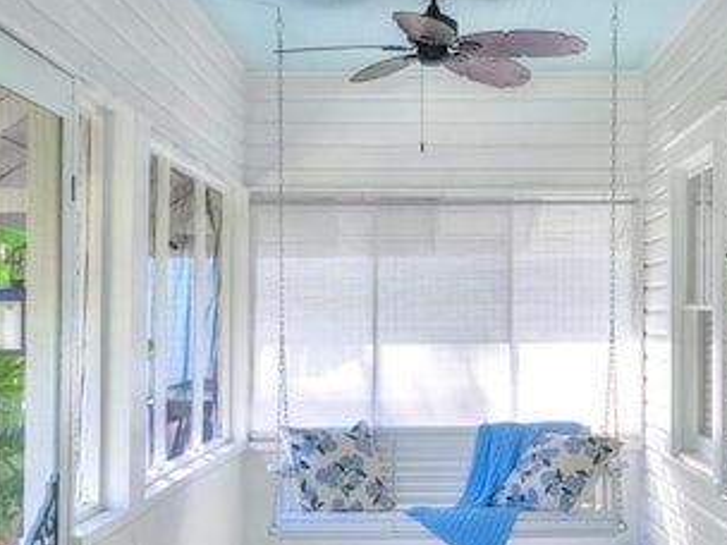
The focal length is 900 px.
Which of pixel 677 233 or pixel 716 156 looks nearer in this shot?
pixel 716 156

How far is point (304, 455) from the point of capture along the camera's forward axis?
4.90m

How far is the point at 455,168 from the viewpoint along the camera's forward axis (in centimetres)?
525

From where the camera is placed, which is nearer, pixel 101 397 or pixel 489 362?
pixel 101 397

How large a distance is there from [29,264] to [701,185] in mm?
3175

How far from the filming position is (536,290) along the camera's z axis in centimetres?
518

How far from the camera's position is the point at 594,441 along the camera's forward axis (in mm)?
4474

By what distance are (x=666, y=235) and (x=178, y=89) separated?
8.41ft

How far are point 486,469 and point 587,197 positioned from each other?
1.70 meters

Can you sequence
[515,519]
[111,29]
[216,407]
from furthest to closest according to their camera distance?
[216,407], [515,519], [111,29]

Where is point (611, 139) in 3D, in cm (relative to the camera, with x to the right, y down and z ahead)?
(146, -78, 520)

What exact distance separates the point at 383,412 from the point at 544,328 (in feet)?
3.45

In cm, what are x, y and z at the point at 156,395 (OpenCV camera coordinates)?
(-87, 53, 391)

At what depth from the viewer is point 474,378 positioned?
17.0 feet

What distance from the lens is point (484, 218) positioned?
524 cm

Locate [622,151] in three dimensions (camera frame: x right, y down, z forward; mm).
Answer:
(1525, -708, 5185)

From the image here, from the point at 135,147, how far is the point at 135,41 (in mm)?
388

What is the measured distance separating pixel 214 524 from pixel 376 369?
49.8 inches

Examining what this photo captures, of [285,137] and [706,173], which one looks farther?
[285,137]

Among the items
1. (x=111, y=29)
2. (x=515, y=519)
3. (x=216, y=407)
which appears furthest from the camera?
(x=216, y=407)

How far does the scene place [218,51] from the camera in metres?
4.74

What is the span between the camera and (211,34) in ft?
15.1

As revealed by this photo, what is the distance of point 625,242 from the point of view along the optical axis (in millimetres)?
5198
